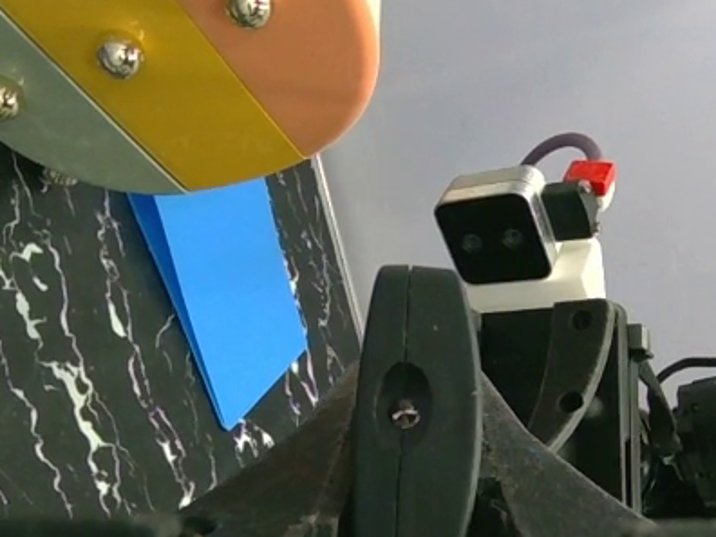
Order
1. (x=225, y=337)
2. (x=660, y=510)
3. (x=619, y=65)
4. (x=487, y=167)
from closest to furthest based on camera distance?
(x=660, y=510)
(x=225, y=337)
(x=619, y=65)
(x=487, y=167)

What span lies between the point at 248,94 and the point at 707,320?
1.873 feet

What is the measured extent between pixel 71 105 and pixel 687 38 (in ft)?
1.899

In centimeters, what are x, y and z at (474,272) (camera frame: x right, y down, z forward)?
(4.8, 0.2, 31.4)

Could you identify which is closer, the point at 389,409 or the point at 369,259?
the point at 389,409

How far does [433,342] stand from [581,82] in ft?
2.478

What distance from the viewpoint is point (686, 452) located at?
12.26 inches

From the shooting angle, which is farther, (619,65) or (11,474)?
(619,65)

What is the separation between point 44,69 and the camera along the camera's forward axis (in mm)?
406

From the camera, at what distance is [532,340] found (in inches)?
11.24

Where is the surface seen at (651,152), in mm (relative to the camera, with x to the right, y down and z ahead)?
(298, -117, 768)

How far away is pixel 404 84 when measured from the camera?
867 millimetres

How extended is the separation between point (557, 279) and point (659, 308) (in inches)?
21.66

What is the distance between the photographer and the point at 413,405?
8.9 centimetres

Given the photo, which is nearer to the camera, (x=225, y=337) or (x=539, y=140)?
(x=225, y=337)

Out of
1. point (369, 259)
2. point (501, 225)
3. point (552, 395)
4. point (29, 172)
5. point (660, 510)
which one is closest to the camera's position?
point (552, 395)

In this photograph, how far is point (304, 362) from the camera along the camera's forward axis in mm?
758

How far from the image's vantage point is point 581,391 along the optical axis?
0.816ft

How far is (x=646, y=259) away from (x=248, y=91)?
528mm

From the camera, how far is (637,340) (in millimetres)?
277

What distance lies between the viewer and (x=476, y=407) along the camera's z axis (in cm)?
8.7

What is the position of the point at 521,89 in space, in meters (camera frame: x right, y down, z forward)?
(0.174, -0.188, 0.813)

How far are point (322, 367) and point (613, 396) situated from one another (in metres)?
0.543
